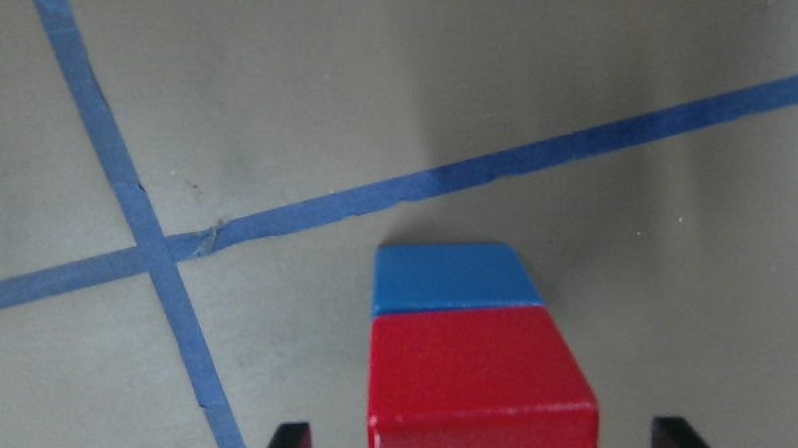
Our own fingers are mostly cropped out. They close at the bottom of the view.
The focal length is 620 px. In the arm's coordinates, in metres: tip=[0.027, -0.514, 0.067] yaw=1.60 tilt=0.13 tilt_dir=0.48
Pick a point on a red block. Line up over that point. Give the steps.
Red block: at (484, 416)
Spot straight below the gripper: (477, 439)
Error right in the image ≈ -0.001 m
Error up in the image ≈ 0.022 m
Image right, in the arm's axes = (cos(yaw), sin(yaw)) = (cos(1.60), sin(1.60)) = (-0.029, 1.000)
Image up, in the arm's axes = (-sin(yaw), cos(yaw)) = (-1.000, -0.029)
Move = error right × image right + error up × image up = -0.001 × (-0.029, 1.000) + 0.022 × (-1.000, -0.029) = (-0.022, -0.002) m
Target = tip + move = (0.027, -0.514) + (-0.022, -0.002) = (0.005, -0.516) m
Distance to move = √((-0.022)² + (-0.002)²) = 0.022 m
Lined up before the move (within 0.02 m)? 0.022 ≥ 0.02, so no
